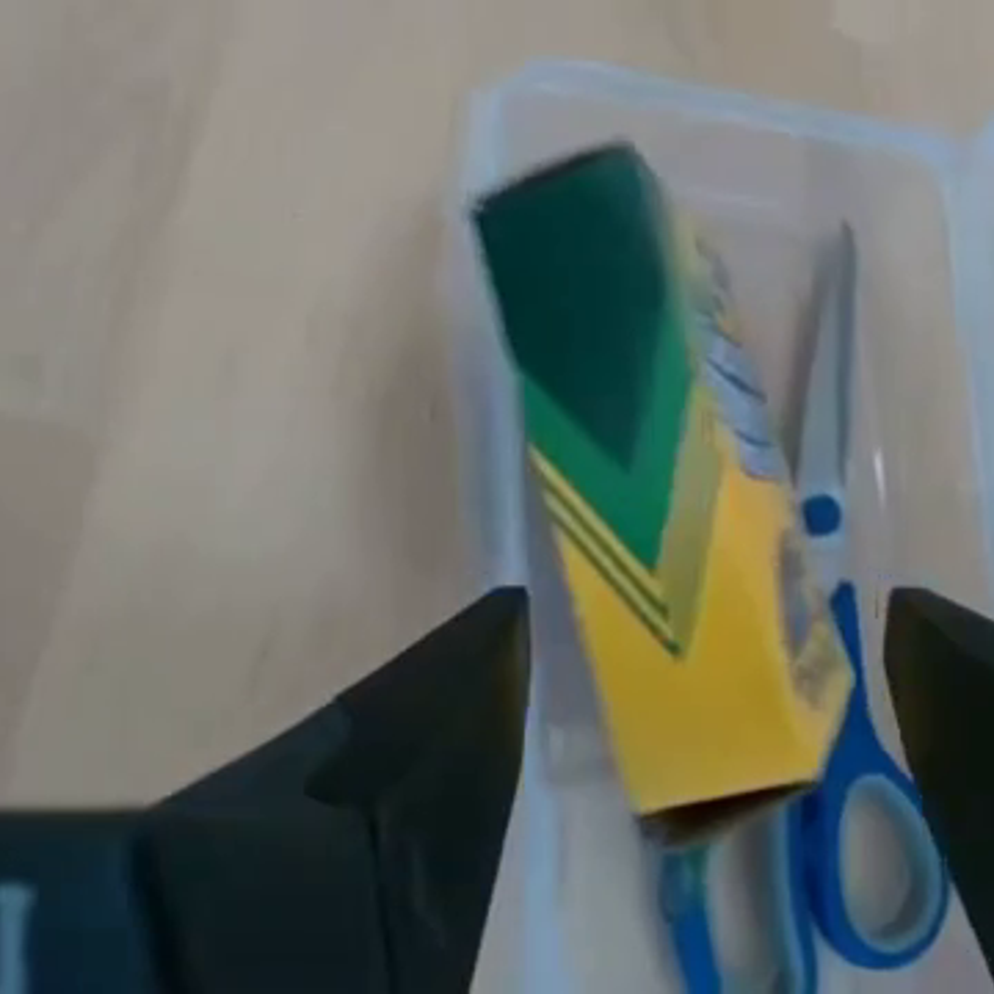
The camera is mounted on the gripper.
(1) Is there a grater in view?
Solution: no
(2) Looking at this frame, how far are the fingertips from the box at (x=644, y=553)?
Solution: 30 mm
